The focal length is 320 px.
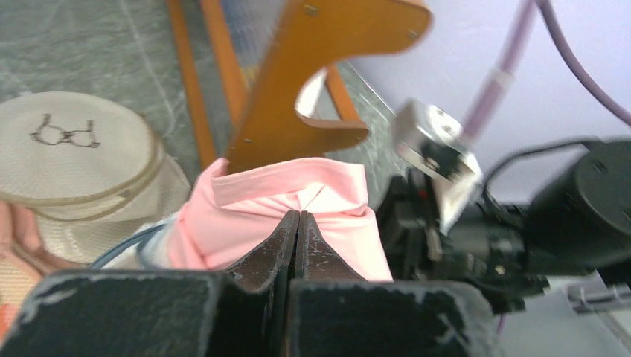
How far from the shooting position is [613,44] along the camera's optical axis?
461mm

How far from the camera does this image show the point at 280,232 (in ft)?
0.366

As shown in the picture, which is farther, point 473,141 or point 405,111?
point 405,111

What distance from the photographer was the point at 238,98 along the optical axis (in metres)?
0.300

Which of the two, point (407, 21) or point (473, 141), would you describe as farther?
point (407, 21)

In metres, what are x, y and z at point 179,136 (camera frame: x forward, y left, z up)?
(0.435, 0.183, 0.060)

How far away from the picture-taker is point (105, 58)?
442mm

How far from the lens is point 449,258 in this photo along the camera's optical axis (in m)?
0.210

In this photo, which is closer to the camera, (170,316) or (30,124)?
(170,316)

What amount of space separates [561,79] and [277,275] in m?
0.631

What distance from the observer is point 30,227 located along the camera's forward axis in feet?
0.978

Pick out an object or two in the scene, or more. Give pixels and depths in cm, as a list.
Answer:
- pink fabric [275, 197]: 15.8 cm

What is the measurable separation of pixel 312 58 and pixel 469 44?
485mm

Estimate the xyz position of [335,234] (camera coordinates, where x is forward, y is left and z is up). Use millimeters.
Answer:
(151, -10, -25)

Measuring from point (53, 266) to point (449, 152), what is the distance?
35.6 cm

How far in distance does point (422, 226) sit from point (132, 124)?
13.31 inches

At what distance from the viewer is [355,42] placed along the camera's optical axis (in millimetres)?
218

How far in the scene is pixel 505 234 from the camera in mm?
227
